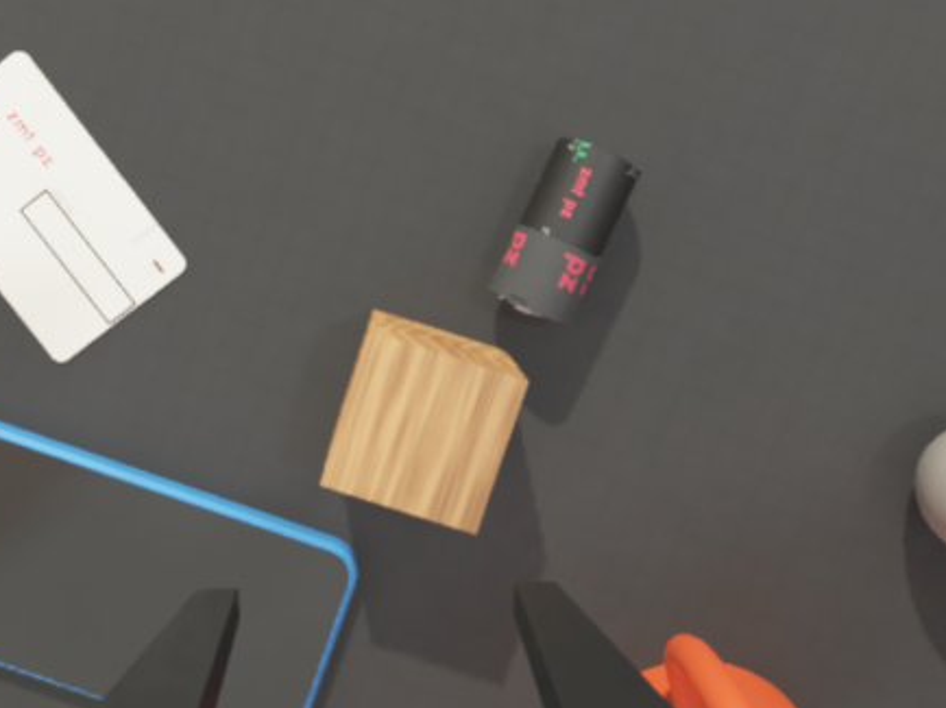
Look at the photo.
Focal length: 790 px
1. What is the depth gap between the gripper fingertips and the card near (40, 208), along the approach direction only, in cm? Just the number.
12.7
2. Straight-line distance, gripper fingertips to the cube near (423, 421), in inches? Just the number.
3.1
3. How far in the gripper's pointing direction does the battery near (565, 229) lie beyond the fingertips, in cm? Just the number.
9.6
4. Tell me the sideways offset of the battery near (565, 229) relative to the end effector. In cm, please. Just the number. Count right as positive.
5.5
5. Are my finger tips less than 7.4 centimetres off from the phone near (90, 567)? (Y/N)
N
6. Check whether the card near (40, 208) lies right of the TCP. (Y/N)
N
